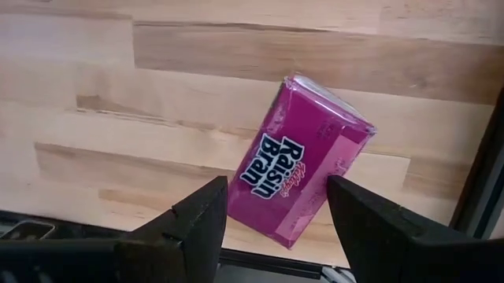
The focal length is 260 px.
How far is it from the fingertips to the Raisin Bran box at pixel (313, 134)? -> Looks like 1.0 in.
